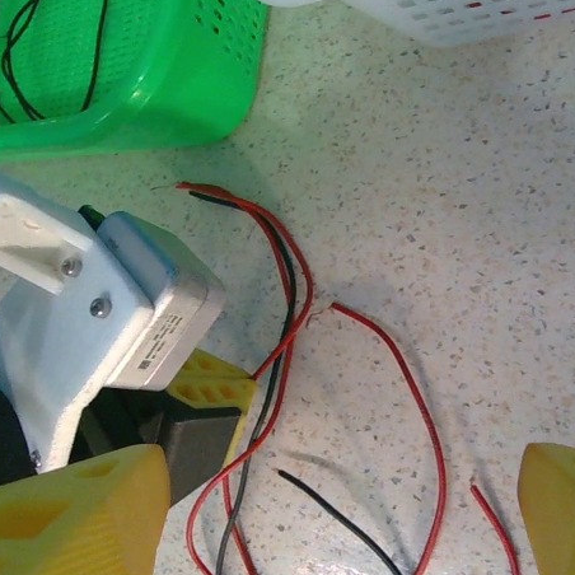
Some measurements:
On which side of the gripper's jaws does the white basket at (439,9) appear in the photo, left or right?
right
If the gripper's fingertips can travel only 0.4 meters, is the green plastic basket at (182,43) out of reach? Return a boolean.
false
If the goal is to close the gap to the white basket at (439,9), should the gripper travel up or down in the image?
up
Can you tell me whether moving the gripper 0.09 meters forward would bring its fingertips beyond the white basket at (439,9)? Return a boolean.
false
